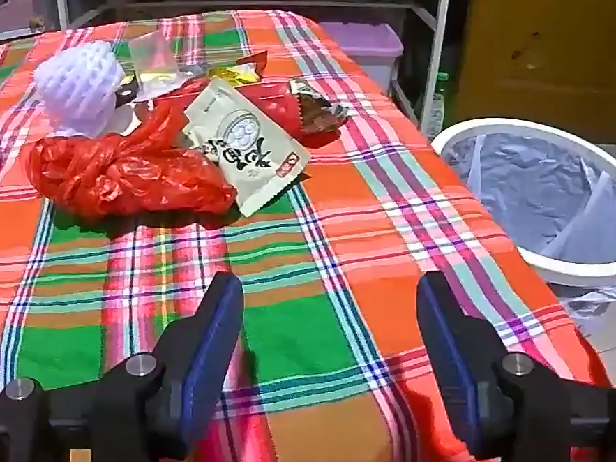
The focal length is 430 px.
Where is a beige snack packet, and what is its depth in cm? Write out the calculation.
Pixel: (248, 149)
Edges: (187, 107), (284, 190)
Size in pixels = sqrt((284 - 187)^2 + (190 - 107)^2) = 128 px
Real size: about 8.1 cm
Distance = focal length * real size / size in pixels = 430 * 8.1 / 128 = 27.2 cm
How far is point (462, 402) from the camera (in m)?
0.073
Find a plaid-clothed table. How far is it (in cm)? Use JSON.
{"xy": [291, 329], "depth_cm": 17.8}
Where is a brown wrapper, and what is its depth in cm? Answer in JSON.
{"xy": [317, 110], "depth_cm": 28.7}
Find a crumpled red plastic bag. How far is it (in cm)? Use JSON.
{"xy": [128, 177], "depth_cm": 20.7}
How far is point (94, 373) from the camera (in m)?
0.146
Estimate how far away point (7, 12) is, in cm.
84.8
